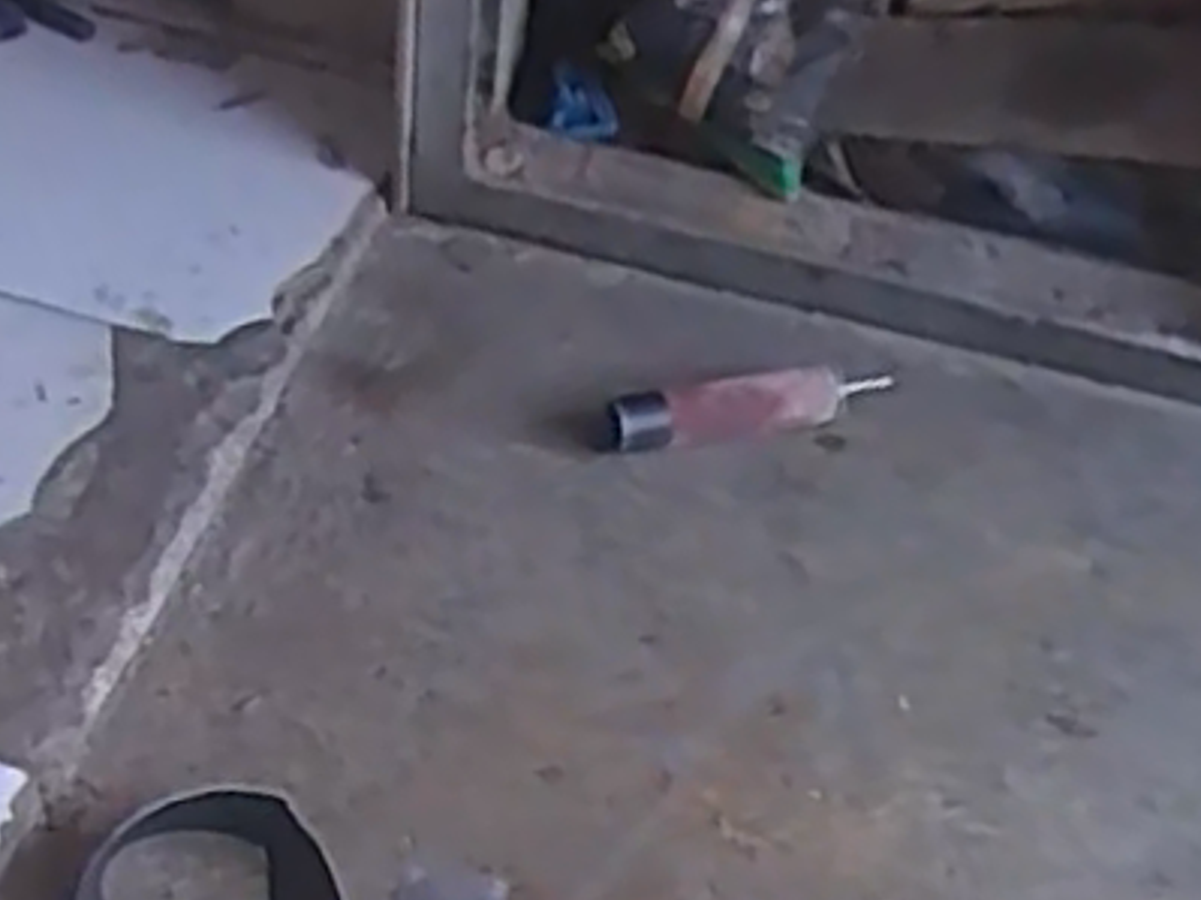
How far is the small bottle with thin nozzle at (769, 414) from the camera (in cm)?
100.0
